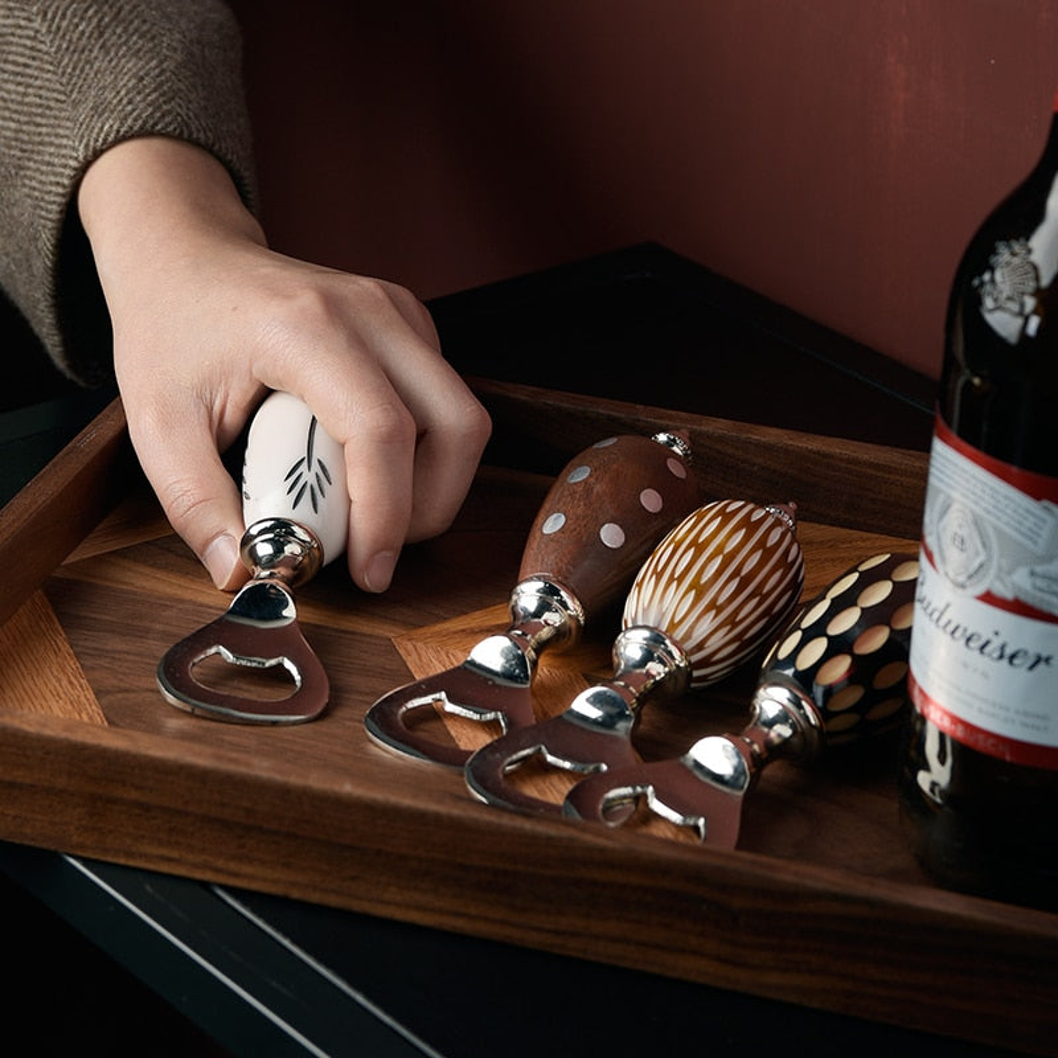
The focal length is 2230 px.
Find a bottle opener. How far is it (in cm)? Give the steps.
Location: (788, 708)
Edge pixels: (611, 824), (915, 581)
Size in pixels = sqrt((915 - 611)**2 + (824 - 581)**2) = 389 px
Real size ~ 9.5 cm
Distance = focal length * real size / size in pixels = 2230 * 9.5 / 389 = 54.5 cm
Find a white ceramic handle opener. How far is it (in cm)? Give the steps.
Location: (277, 568)
Edge pixels: (234, 721), (308, 409)
Size in pixels = sqrt((308 - 234)**2 + (721 - 409)**2) = 321 px
Real size ~ 8.7 cm
Distance = focal length * real size / size in pixels = 2230 * 8.7 / 321 = 60.4 cm
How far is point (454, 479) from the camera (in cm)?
63.8
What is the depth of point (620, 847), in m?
0.498
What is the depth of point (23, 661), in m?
0.591
